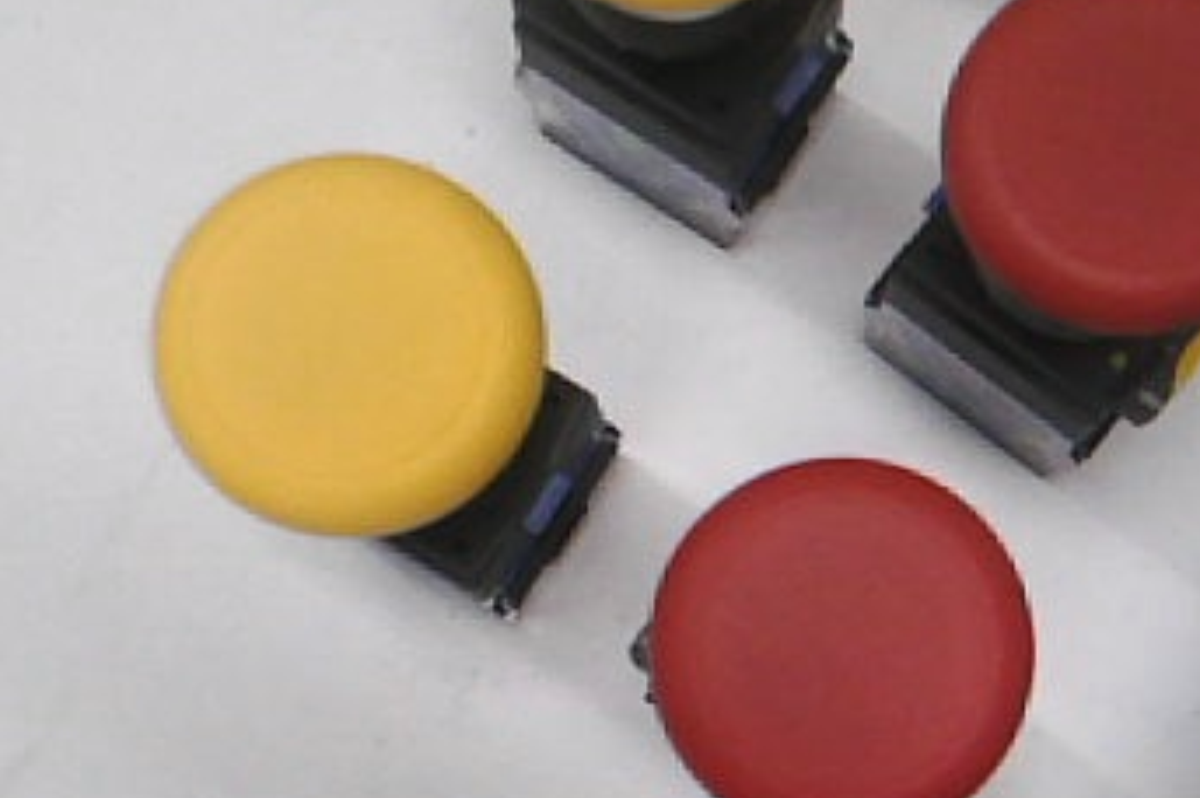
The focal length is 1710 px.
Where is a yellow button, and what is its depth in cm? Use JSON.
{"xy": [355, 316], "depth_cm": 16.9}
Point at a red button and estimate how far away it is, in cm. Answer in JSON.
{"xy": [844, 624], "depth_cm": 16.7}
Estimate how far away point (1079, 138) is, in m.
0.173
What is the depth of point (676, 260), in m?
0.247
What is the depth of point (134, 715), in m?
0.239
